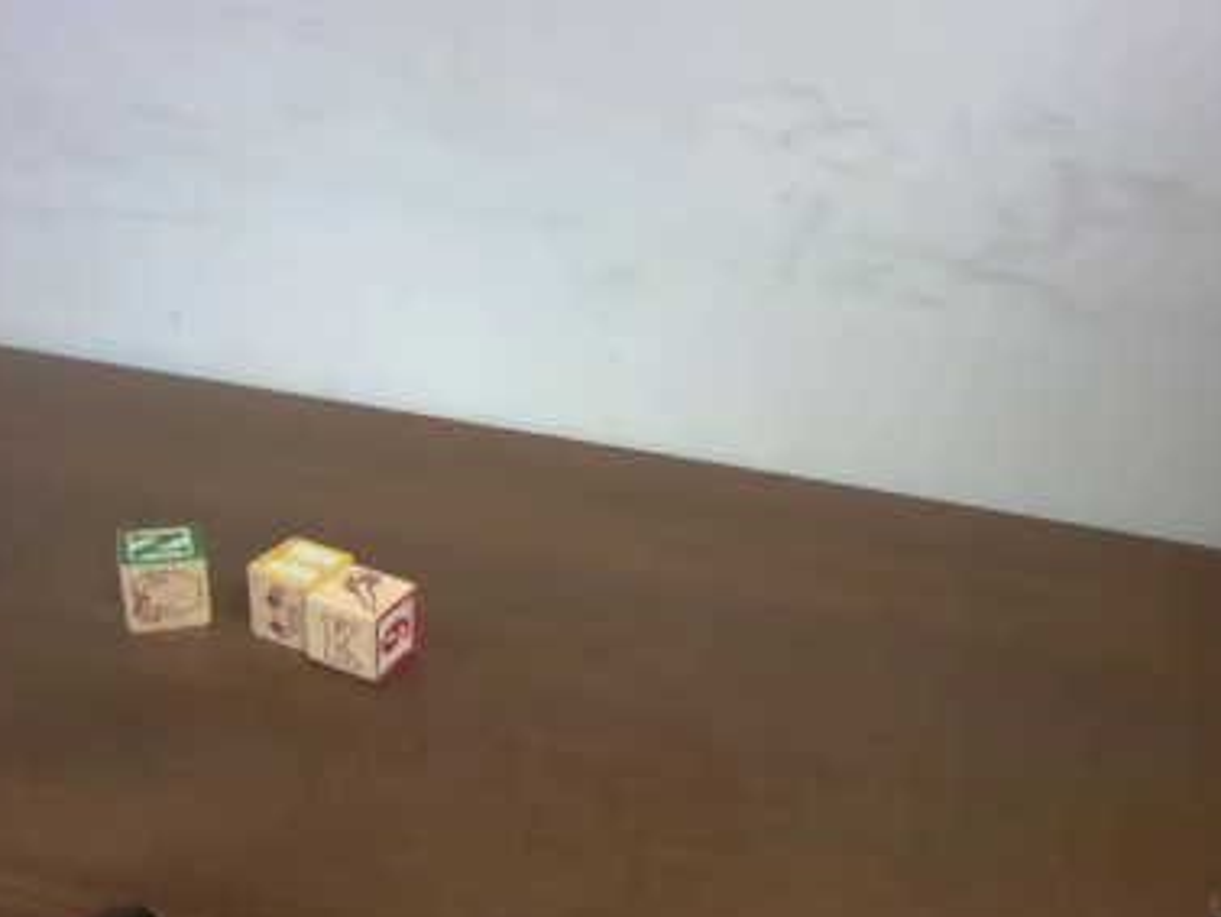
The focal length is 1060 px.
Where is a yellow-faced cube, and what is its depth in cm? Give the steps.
Location: (302, 562)
Edges: (260, 636), (312, 543)
Apparent size = √((312 - 260)² + (636 - 543)²) = 107 px
Real size ≈ 4.2 cm
Distance = focal length · real size / apparent size = 1060 · 4.2 / 107 = 41.6 cm
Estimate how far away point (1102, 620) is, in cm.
53.1
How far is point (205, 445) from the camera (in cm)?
55.8
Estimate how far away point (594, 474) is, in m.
0.594
